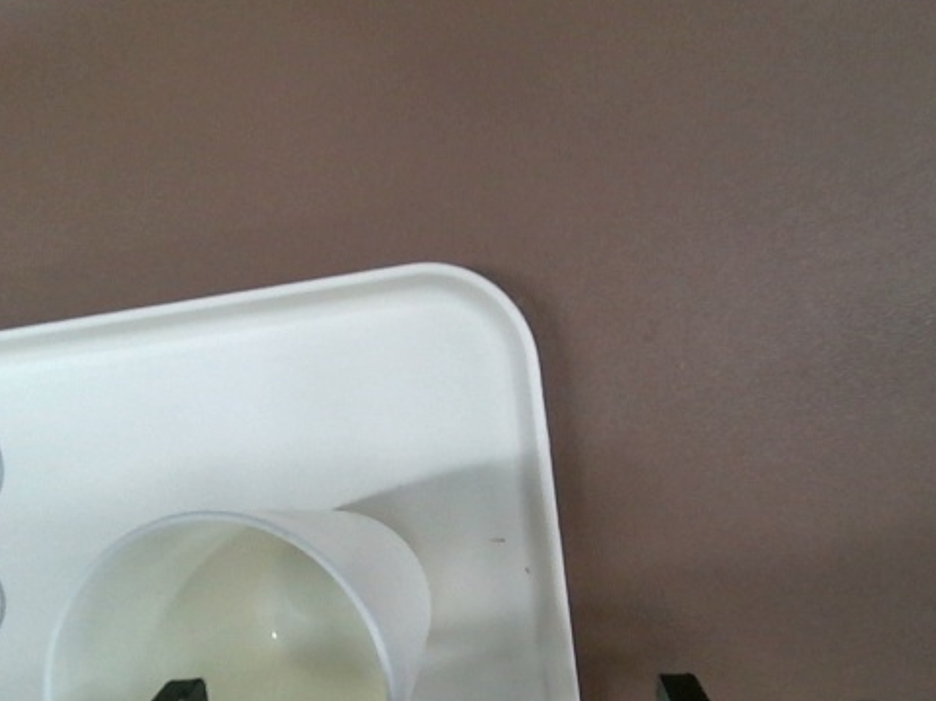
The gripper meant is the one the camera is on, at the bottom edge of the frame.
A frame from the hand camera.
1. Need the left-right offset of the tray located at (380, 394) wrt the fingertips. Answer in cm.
2 centimeters left.
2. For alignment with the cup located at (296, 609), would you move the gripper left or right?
Left.
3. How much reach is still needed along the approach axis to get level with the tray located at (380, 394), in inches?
Approximately 3 inches.
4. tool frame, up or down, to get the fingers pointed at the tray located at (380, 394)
Up.
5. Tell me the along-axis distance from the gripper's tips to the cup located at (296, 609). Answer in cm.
Approximately 7 centimeters.
